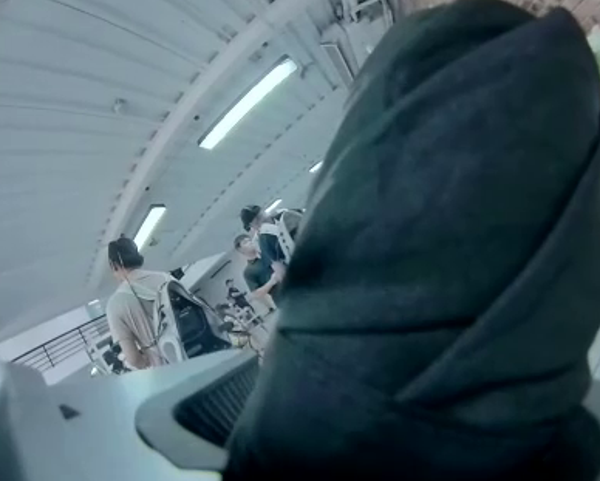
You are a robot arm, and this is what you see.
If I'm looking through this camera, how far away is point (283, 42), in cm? 193.2 cm.
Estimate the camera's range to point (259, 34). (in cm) 157.0 cm.
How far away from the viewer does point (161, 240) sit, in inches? 162.9 in.
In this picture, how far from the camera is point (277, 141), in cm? 360.7 cm.
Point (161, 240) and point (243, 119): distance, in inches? 105.4 in.
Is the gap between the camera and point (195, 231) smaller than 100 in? No.
